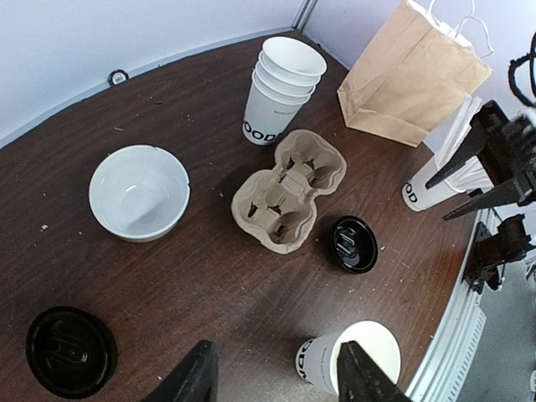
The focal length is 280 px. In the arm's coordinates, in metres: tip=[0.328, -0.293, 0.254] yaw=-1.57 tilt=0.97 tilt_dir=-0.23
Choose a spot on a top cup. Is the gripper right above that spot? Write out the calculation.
Top cup: pixel (287, 56)
Going straight down, the gripper lands at: (212, 351)
Offset right in the image ~ 0.043 m
Offset up in the image ~ 0.364 m
Image right, in the arm's axes = (cos(yaw), sin(yaw)) = (cos(-1.57), sin(-1.57)) = (0.001, -1.000)
Image up, in the arm's axes = (-sin(yaw), cos(yaw)) = (1.000, 0.001)
Move = offset right * image right + offset up * image up = 0.043 * (0.001, -1.000) + 0.364 * (1.000, 0.001) = (0.364, -0.043) m
New position = tip + move = (0.328, -0.293) + (0.364, -0.043) = (0.692, -0.336) m
Length of the move = sqrt(0.364**2 + (-0.043)**2) = 0.367 m
Lined up (within 0.02 m)? 0.367 >= 0.02, so no
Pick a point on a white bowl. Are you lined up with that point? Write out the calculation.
White bowl: pixel (140, 184)
Going straight down, the gripper lands at: (212, 351)
Offset right in the image ~ -0.116 m
Offset up in the image ~ 0.187 m
Image right, in the arm's axes = (cos(yaw), sin(yaw)) = (cos(-1.57), sin(-1.57)) = (0.001, -1.000)
Image up, in the arm's axes = (-sin(yaw), cos(yaw)) = (1.000, 0.001)
Move = offset right * image right + offset up * image up = -0.116 * (0.001, -1.000) + 0.187 * (1.000, 0.001) = (0.187, 0.116) m
New position = tip + move = (0.328, -0.293) + (0.187, 0.116) = (0.515, -0.177) m
Length of the move = sqrt(0.187**2 + 0.116**2) = 0.220 m
Lined up (within 0.02 m)? 0.220 >= 0.02, so no
